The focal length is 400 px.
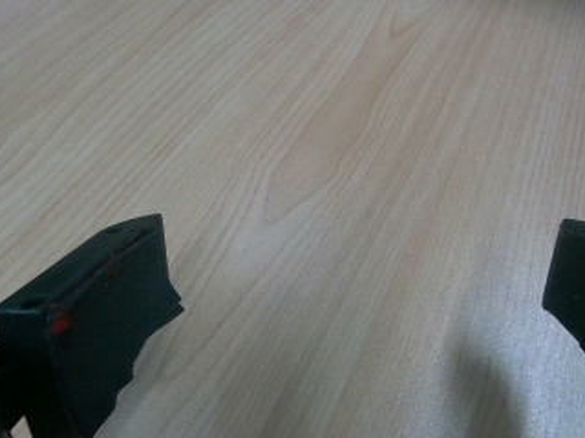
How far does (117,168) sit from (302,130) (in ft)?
0.253

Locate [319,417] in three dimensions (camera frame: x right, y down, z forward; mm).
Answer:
(7, 53, 105)

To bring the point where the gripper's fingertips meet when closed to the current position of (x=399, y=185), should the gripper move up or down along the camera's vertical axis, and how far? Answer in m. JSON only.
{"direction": "up", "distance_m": 0.020}

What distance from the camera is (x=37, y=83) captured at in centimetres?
20.8

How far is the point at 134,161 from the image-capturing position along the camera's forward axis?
168mm

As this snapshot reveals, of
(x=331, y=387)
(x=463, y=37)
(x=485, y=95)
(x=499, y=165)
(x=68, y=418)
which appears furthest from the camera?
(x=463, y=37)

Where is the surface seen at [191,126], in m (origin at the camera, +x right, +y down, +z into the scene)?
(-0.044, -0.040, 0.177)

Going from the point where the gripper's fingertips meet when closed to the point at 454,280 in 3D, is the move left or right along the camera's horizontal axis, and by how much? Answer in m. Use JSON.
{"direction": "right", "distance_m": 0.034}

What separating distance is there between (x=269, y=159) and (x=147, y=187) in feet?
0.160

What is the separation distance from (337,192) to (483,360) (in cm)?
7.4

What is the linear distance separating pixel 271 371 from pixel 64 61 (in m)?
0.201

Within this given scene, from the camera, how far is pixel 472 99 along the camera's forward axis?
6.65 inches

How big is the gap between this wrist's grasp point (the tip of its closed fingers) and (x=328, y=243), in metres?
0.023

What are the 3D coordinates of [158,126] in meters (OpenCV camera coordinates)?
(-0.059, -0.041, 0.179)

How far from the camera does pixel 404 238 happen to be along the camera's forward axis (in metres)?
0.133

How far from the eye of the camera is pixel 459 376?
106 millimetres

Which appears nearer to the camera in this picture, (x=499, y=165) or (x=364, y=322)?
(x=364, y=322)

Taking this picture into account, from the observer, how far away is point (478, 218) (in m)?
0.134

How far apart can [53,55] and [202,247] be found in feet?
0.529

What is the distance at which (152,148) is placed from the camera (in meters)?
0.171

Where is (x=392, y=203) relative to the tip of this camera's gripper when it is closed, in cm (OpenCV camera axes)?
(1.9, -1.3, 2.9)

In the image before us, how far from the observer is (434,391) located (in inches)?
4.11

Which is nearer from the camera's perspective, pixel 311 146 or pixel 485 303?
pixel 485 303

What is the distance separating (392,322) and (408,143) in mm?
76

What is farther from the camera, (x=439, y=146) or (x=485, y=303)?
(x=439, y=146)

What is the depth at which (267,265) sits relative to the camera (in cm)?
13.3

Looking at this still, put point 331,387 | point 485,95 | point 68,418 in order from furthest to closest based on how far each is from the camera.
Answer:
point 485,95
point 331,387
point 68,418
